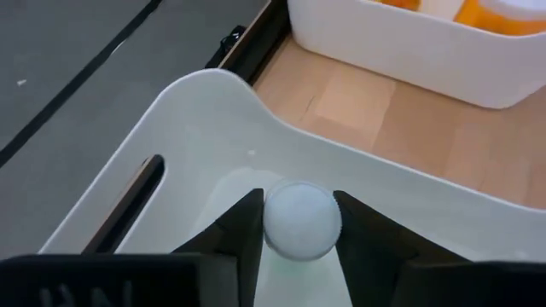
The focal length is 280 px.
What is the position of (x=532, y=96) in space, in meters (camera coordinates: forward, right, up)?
(0.195, 0.183, 0.042)

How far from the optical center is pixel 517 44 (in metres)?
0.149

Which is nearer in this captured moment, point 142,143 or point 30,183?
point 142,143

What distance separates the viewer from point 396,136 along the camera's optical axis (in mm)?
186

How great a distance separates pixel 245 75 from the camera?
0.200m

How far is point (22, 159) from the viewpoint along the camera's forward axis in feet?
3.674

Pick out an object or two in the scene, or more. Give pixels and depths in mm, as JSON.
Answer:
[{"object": "pale round-capped bottle", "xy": [300, 219], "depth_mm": 88}]

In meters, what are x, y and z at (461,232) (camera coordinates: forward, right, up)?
(0.139, 0.095, -0.039)

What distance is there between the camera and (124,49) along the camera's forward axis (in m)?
1.369

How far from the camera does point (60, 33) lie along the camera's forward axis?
4.754 feet

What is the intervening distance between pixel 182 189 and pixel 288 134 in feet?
0.200

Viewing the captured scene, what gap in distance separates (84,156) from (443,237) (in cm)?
130.7

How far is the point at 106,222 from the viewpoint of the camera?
0.105 meters

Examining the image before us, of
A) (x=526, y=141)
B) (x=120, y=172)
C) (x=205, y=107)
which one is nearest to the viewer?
(x=120, y=172)

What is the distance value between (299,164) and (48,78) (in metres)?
1.640

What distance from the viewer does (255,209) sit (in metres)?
0.085

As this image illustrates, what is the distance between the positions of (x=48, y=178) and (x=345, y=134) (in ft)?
4.286

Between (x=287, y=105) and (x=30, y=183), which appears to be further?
(x=30, y=183)
